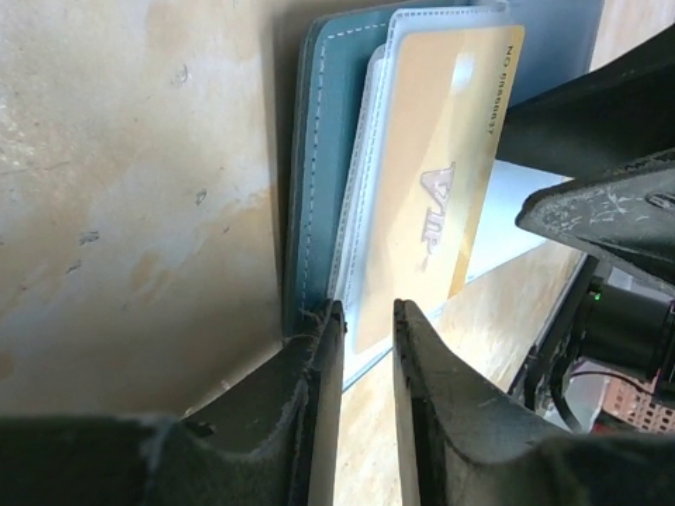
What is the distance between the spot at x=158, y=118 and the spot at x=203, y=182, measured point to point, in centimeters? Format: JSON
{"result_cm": 1.6}
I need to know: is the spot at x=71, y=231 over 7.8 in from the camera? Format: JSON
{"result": false}
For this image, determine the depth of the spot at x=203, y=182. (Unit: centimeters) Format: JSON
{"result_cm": 10.8}
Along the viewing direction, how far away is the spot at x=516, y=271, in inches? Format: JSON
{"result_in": 12.1}
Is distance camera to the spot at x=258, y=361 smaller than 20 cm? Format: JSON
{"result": true}
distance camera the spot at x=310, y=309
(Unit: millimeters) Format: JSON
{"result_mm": 144}
